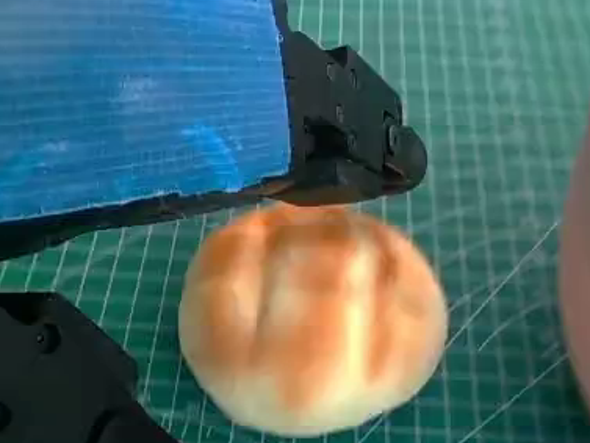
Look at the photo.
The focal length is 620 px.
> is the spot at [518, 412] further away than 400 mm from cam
no
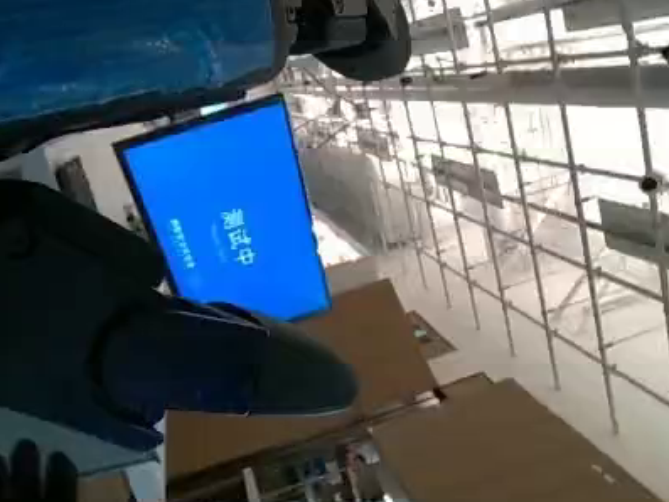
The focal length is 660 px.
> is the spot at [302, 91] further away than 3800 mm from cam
yes
